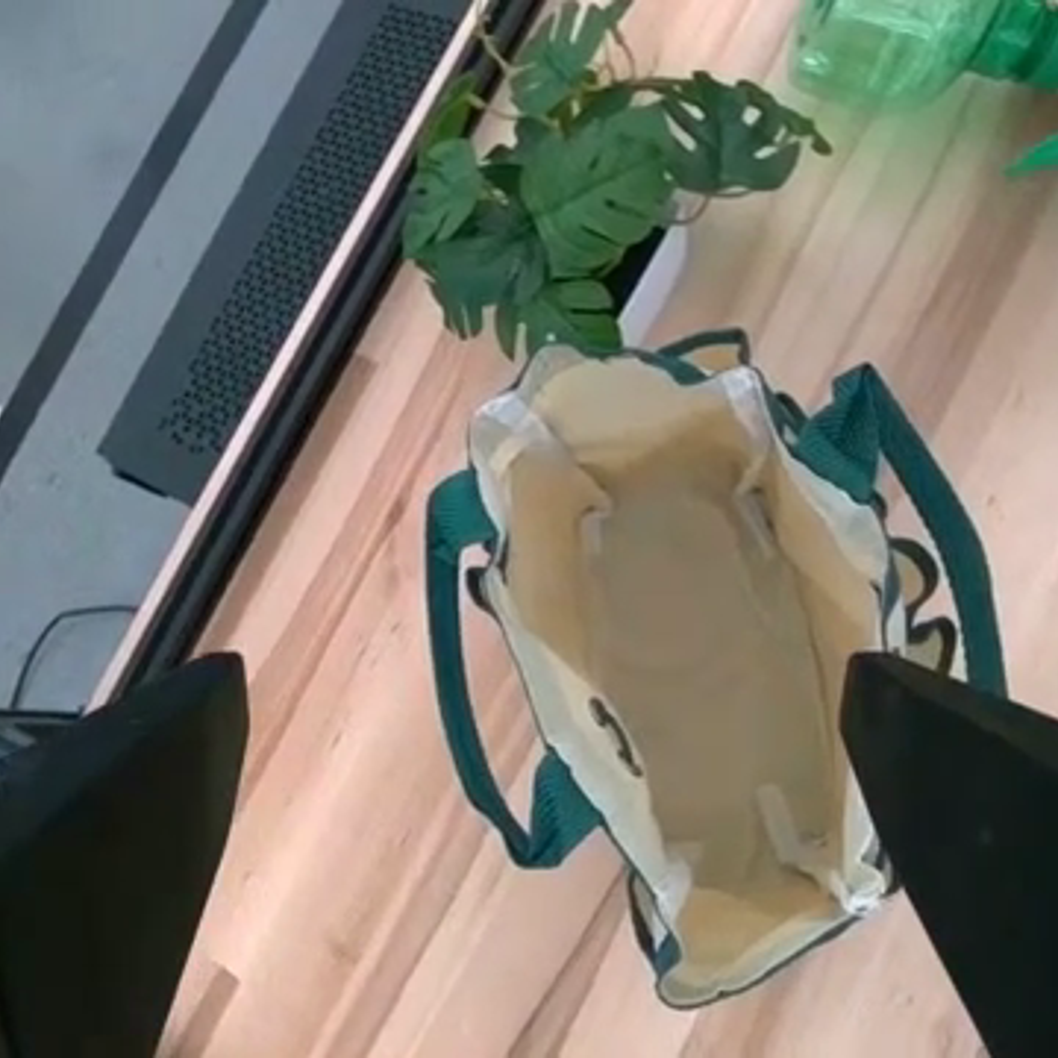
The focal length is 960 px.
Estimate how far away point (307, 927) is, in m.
0.450
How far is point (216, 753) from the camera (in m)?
0.097
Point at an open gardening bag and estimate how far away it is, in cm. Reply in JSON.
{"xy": [695, 648], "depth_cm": 42.2}
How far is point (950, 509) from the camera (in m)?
0.269
